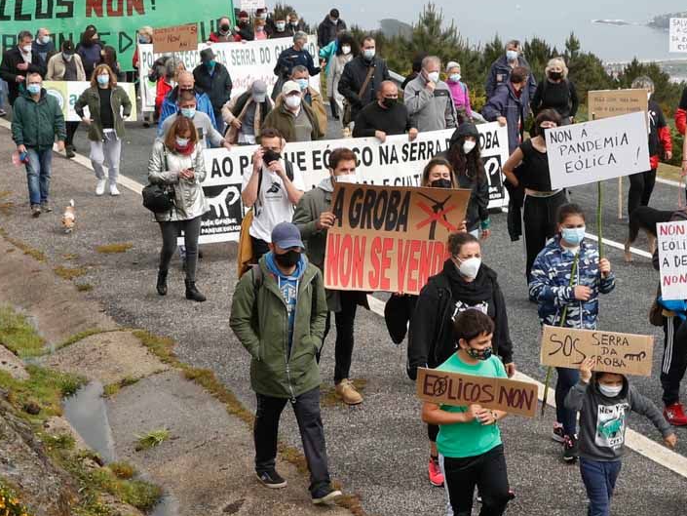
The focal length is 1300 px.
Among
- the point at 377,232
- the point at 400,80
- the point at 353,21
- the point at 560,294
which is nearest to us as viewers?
the point at 560,294

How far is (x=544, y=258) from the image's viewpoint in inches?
384

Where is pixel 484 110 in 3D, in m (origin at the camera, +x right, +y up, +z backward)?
(1.97, 2.06, -18.06)

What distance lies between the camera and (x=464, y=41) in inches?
1620

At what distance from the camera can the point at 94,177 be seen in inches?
879

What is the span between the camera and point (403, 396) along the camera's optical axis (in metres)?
11.7

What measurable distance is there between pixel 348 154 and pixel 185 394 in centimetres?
266

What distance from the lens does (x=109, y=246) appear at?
17644 mm

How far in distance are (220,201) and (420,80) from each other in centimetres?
302

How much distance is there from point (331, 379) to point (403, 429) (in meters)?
1.43

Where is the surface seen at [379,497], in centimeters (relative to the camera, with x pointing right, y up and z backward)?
(28, -175, -965)

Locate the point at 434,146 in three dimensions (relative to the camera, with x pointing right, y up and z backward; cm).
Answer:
(112, 138, -1608)

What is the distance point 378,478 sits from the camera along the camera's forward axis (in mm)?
9990

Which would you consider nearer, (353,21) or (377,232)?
(377,232)

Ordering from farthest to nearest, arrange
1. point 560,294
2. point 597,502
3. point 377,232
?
point 377,232
point 560,294
point 597,502

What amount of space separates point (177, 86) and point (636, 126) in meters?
5.54

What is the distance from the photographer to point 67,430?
1158 cm

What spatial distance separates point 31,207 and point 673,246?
12635mm

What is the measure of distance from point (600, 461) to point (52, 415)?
18.5 ft

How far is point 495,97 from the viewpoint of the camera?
59.3 ft

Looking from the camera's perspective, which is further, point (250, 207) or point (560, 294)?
point (250, 207)

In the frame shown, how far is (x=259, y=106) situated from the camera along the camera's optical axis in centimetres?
1823
